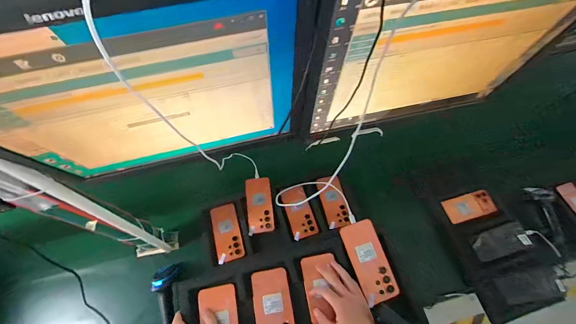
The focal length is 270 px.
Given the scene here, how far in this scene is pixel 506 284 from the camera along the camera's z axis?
0.696 meters

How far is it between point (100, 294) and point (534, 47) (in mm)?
1040

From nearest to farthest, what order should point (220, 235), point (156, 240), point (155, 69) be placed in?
point (155, 69) < point (156, 240) < point (220, 235)

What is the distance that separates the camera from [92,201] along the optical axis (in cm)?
50.2

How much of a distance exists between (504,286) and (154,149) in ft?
2.961

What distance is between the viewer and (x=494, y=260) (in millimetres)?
719

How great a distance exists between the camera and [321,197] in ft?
2.833

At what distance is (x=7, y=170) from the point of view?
0.353 metres

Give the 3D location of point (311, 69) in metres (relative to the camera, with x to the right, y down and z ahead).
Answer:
(0.027, -0.109, 0.313)

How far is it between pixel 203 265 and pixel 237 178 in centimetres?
27.0

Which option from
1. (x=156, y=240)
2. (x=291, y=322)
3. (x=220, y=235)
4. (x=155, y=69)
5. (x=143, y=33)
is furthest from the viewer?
(x=220, y=235)

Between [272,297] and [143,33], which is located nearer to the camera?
[143,33]

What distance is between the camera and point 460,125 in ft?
2.578

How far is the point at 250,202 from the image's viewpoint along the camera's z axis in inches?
32.82

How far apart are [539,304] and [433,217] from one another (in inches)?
11.85

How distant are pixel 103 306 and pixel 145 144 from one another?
0.538 meters

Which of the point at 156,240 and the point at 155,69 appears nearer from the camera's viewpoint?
the point at 155,69

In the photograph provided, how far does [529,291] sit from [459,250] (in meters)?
0.166

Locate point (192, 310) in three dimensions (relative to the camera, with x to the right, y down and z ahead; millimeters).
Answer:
(-197, 308, 551)

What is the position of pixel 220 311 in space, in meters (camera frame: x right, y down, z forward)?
(-0.140, 0.312, 0.553)

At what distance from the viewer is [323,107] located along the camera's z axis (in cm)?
39.4

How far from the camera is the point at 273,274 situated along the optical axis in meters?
0.574
